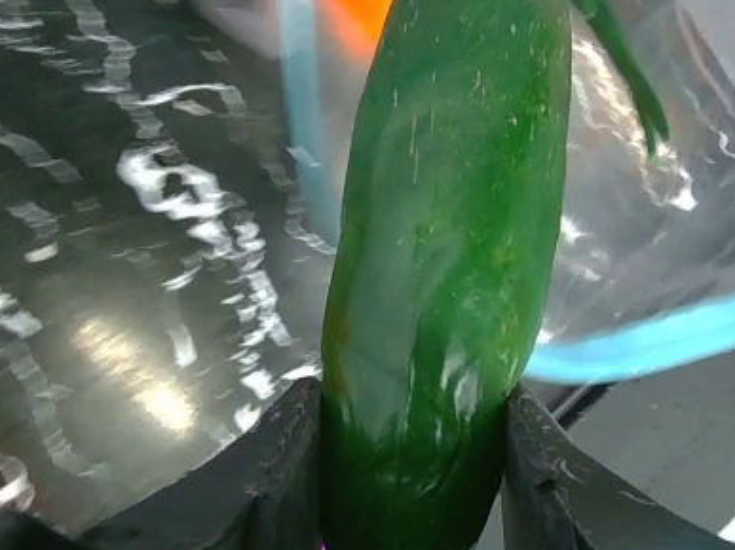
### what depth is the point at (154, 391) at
Approximately 351 mm.

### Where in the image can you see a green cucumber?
(447, 272)

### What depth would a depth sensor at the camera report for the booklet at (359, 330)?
This image doesn't seem to have a booklet in it.

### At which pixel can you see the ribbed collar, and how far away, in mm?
The camera can't see the ribbed collar from here.

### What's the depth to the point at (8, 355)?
It's 338 mm away.

